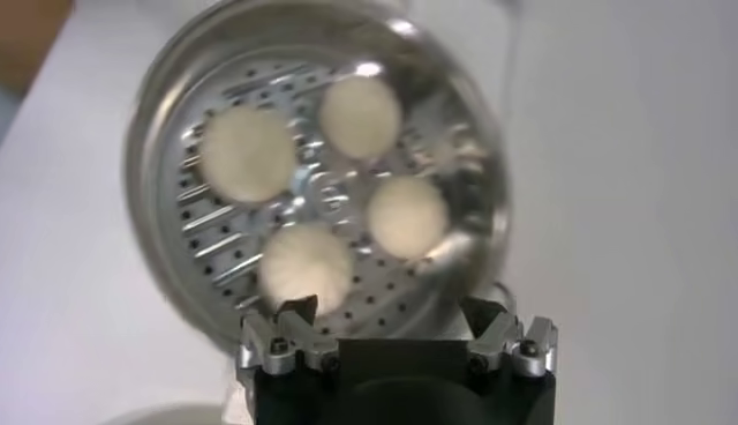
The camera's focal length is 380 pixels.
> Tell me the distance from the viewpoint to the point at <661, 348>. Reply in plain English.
It's roughly 18.6 inches from the lens.
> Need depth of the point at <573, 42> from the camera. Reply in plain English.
About 22.6 inches.
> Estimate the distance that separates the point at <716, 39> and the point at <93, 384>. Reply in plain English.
roughly 32.3 inches
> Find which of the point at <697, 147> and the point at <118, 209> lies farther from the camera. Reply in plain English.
The point at <697, 147>.
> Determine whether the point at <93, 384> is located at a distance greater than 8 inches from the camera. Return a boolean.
True
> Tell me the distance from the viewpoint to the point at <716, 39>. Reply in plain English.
Approximately 19.3 inches.
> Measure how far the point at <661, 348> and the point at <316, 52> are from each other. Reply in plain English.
Roughly 21.0 inches.
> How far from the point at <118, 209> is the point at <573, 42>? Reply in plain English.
The distance is about 25.6 inches.
